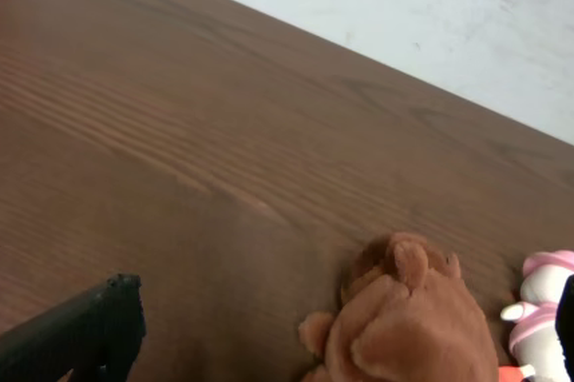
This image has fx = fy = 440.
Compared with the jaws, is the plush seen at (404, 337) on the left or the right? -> Right
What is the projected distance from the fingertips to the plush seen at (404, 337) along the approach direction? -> 5.6cm
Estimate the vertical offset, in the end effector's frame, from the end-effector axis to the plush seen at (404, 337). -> Down by 7.9cm
